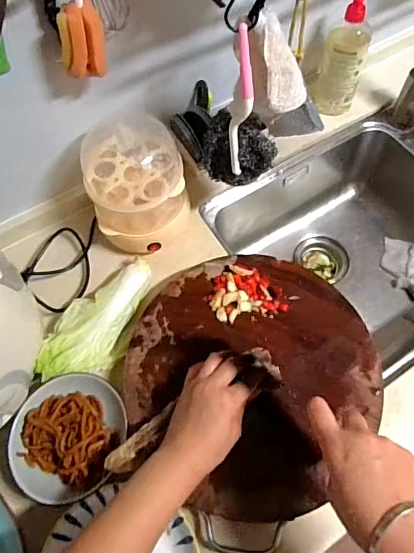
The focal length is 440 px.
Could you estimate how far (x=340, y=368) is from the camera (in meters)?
0.578

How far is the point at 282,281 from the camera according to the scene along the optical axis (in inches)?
24.21

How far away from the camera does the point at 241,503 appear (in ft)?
1.681

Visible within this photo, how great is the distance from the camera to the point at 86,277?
2.223 feet

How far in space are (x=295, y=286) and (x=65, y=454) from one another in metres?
0.351

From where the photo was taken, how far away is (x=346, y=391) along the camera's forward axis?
56.9 centimetres

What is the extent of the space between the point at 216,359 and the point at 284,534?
8.64 inches

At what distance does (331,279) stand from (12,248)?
0.617 m

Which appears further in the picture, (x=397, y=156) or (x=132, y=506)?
(x=397, y=156)

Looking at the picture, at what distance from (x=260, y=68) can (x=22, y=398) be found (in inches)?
19.09

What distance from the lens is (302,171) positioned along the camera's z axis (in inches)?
32.44

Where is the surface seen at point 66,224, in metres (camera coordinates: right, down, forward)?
(-0.237, -0.088, 0.732)

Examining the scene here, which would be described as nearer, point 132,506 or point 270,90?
point 132,506

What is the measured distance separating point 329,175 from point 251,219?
0.203m

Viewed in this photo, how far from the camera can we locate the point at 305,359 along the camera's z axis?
587mm

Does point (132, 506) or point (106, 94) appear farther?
point (106, 94)

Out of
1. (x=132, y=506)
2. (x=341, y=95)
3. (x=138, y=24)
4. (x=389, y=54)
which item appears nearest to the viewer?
(x=132, y=506)

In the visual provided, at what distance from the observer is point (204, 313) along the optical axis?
60.6 centimetres

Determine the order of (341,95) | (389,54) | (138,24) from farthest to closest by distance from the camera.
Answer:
1. (389,54)
2. (341,95)
3. (138,24)

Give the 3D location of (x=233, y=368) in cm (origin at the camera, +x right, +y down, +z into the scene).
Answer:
(3.0, 10.2, 51.2)

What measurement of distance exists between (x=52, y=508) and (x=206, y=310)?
28.5cm

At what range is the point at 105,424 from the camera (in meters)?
0.564

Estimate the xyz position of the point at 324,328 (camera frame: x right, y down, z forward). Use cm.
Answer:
(15.7, 6.7, 59.3)
